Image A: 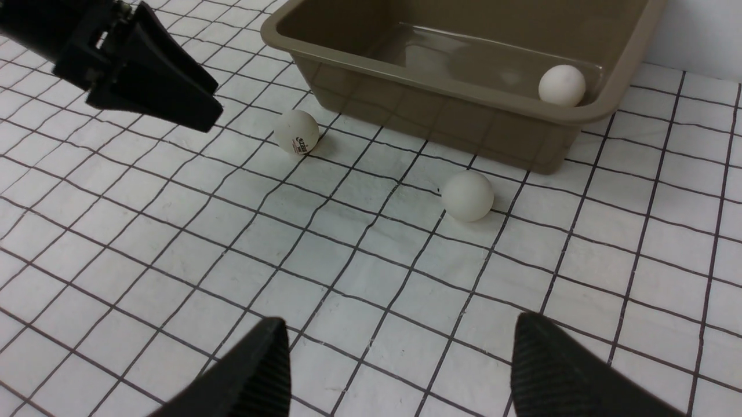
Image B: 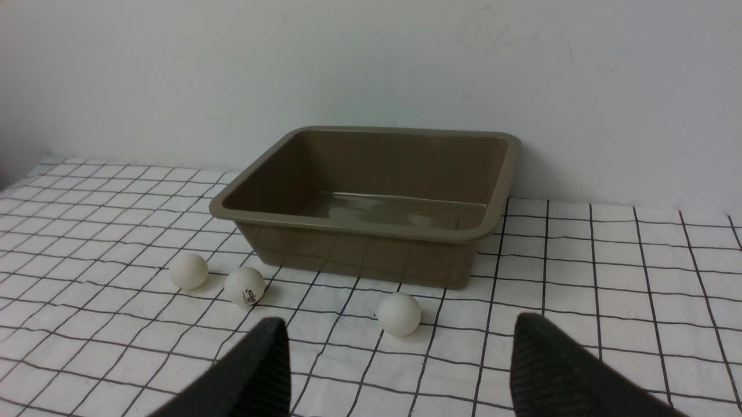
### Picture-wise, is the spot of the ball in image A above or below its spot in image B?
above

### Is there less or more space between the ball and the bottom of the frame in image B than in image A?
less

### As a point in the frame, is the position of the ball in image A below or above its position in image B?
above

